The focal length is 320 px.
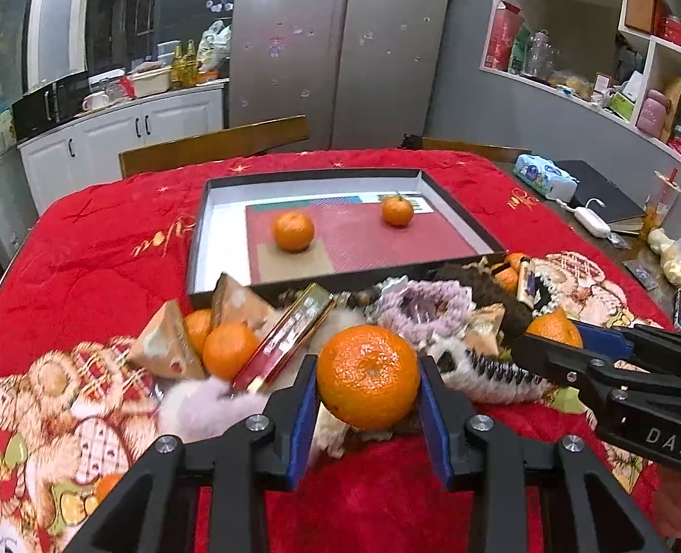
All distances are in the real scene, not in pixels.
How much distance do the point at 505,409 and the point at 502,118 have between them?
115.0 cm

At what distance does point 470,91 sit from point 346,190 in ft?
3.530

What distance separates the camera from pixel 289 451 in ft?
0.229

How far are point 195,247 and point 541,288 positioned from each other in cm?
34.0

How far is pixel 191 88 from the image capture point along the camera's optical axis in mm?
1265

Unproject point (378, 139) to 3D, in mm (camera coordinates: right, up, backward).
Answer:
(167, 637, -1351)

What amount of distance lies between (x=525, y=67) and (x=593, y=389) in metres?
1.264

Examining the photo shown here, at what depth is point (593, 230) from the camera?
0.469 meters

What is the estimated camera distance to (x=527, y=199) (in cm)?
50.8

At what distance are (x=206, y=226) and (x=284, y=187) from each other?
0.124m

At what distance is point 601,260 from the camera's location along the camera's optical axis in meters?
0.378

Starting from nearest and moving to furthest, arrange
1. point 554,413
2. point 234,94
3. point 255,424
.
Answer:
point 255,424, point 554,413, point 234,94

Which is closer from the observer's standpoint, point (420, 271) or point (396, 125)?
point (420, 271)

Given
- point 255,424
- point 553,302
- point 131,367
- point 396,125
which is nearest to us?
point 255,424

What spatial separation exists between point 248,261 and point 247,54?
42.28 inches

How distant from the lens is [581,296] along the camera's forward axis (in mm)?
311

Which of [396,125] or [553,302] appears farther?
[396,125]

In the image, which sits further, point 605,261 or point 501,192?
point 501,192

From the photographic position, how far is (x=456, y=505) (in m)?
0.151

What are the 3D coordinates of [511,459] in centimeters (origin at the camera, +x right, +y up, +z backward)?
(3.9, -4.3, -5.6)

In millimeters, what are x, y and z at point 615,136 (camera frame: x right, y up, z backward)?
(766, 409, -561)

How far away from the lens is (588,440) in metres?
0.175

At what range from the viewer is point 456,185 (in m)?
0.501
